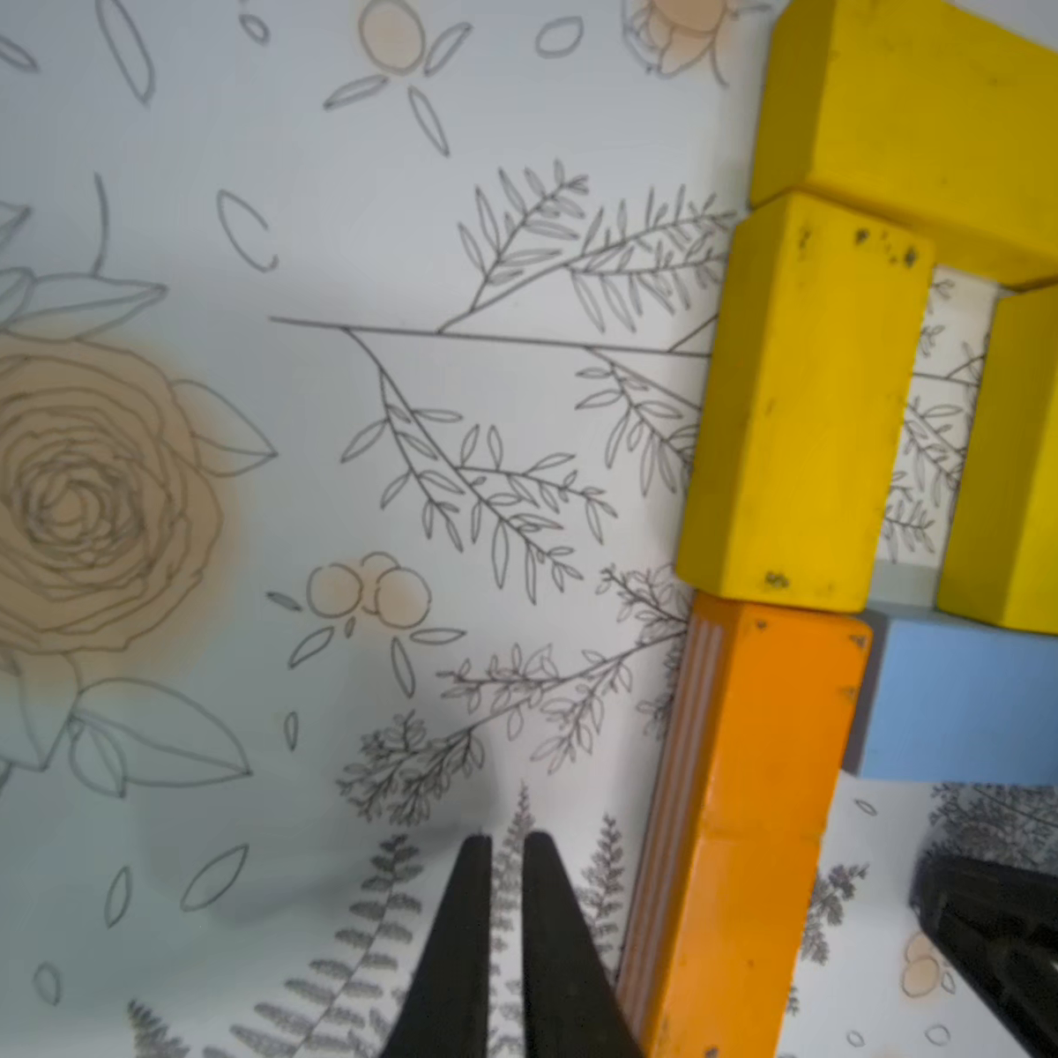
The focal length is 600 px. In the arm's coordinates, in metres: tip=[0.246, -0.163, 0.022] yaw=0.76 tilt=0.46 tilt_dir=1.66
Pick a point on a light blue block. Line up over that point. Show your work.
Light blue block: pixel (981, 699)
Where the gripper would land: (482, 828)
Offset right in the picture ≈ 0.091 m
Offset up in the picture ≈ 0.018 m
Picture right, in the arm's axes = (cos(yaw), sin(yaw)) = (cos(0.76), sin(0.76)) = (0.725, 0.689)
Picture up, in the arm's axes = (-sin(yaw), cos(yaw)) = (-0.689, 0.725)
Move = offset right * picture right + offset up * picture up = 0.091 * (0.725, 0.689) + 0.018 * (-0.689, 0.725) = (0.054, 0.076) m
Target = tip + move = (0.246, -0.163) + (0.054, 0.076) = (0.300, -0.087) m
Distance to move = sqrt(0.054^2 + 0.076^2) = 0.093 m
Lined up to begin with (within 0.02 m)? 0.093 >= 0.02, so no
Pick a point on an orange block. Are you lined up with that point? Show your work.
Orange block: pixel (750, 807)
Where the gripper would land: (482, 828)
Offset right in the picture ≈ 0.042 m
Offset up in the picture ≈ 0.005 m
Picture right, in the arm's axes = (cos(yaw), sin(yaw)) = (cos(0.76), sin(0.76)) = (0.725, 0.689)
Picture up, in the arm's axes = (-sin(yaw), cos(yaw)) = (-0.689, 0.725)
Move = offset right * picture right + offset up * picture up = 0.042 * (0.725, 0.689) + 0.005 * (-0.689, 0.725) = (0.027, 0.033) m
Target = tip + move = (0.246, -0.163) + (0.027, 0.033) = (0.273, -0.130) m
Distance to move = sqrt(0.027^2 + 0.033^2) = 0.043 m
Lined up (within 0.02 m)? 0.043 >= 0.02, so no
